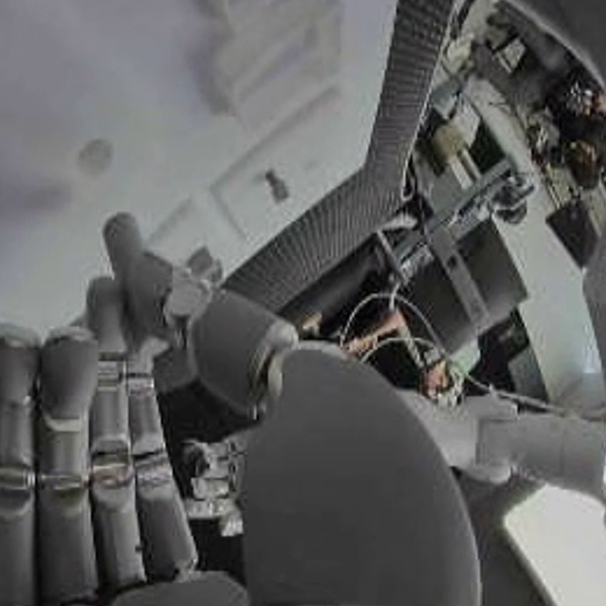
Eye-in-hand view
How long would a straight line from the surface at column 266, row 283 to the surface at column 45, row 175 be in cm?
The vector from the surface at column 266, row 283 to the surface at column 45, row 175 has a length of 41.6 cm.

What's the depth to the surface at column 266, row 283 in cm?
The camera sees the surface at column 266, row 283 at a depth of 51.2 cm.

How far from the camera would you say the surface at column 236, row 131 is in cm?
The estimated depth of the surface at column 236, row 131 from the camera is 18.9 cm.

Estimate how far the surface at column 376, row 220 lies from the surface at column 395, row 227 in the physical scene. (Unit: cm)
The Euclidean distance from the surface at column 395, row 227 to the surface at column 376, row 220 measures 111.4 cm.

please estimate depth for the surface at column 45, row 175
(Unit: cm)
The distance from the camera to the surface at column 45, row 175 is 10.0 cm.

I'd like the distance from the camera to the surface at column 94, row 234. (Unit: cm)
The surface at column 94, row 234 sits 15.6 cm from the camera.

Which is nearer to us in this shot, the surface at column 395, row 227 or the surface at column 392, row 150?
Of the surface at column 395, row 227 and the surface at column 392, row 150, the camera is closer to the surface at column 392, row 150.

